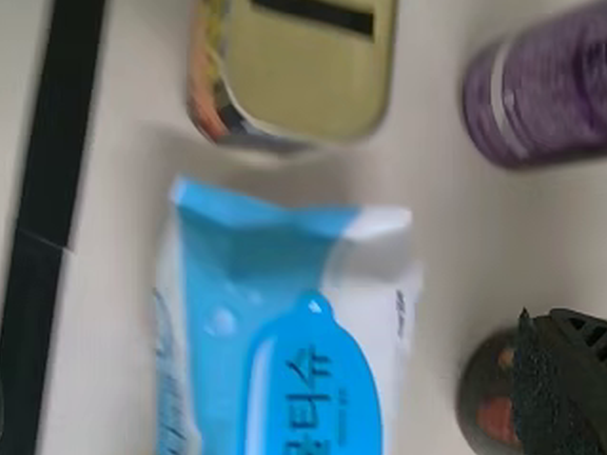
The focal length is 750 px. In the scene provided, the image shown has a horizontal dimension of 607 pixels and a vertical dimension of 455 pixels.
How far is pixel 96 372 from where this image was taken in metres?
0.25

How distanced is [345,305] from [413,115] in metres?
0.11

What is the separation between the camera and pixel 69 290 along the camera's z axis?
246 mm

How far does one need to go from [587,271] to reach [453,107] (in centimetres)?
10.0

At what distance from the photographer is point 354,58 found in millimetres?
240

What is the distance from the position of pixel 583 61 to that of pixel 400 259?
0.292 ft

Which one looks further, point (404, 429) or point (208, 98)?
point (404, 429)

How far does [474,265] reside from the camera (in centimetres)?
31.3

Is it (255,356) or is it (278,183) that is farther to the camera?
(278,183)

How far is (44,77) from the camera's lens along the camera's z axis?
0.25m

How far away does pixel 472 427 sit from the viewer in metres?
0.29

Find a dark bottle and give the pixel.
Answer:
(491,402)

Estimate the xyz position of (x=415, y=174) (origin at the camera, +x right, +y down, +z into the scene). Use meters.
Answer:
(0.045, -0.021, 0.303)

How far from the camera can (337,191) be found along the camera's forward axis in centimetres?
28.7

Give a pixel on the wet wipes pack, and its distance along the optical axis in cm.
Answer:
(278,421), 21.2 cm

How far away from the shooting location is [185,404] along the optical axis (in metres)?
0.22

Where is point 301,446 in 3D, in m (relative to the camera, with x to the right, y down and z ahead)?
(-0.001, 0.064, 0.214)

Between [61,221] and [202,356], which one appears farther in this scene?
[61,221]

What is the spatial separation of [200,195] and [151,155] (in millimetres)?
35
